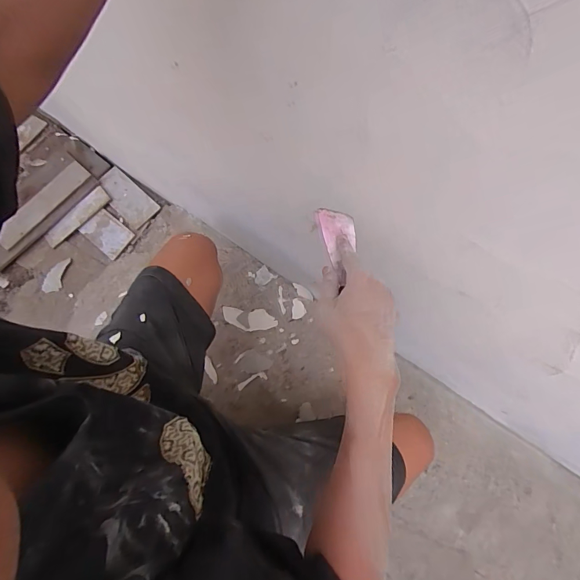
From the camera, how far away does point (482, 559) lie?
2.374 ft

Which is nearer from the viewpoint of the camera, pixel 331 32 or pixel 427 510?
pixel 331 32

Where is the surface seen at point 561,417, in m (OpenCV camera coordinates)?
(0.441, 0.207, 0.608)

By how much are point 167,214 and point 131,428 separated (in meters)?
0.764

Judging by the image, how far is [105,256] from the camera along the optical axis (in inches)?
38.22

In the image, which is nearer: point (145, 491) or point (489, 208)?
point (145, 491)

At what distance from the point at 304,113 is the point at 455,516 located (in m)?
0.797

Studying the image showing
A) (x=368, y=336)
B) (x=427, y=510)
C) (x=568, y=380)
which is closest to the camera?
(x=368, y=336)

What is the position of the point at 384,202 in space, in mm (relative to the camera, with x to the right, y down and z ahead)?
(110, -102, 436)

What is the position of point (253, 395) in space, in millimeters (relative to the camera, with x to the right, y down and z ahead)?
(-81, 235, 838)

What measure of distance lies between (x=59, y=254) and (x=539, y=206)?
105.1 cm

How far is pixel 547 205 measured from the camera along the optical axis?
33.7 cm

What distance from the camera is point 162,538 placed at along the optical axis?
23.1 centimetres

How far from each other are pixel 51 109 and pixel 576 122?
113.0cm

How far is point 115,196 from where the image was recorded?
3.293 ft

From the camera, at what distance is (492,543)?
0.728 meters

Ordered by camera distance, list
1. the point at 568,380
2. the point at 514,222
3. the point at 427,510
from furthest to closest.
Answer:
the point at 427,510
the point at 568,380
the point at 514,222

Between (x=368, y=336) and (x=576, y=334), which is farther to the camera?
(x=576, y=334)

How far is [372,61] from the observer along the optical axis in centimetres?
32.6

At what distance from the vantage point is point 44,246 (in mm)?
981

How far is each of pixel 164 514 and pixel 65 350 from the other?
0.521ft

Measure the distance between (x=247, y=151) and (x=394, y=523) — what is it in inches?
29.58

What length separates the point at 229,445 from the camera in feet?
1.779
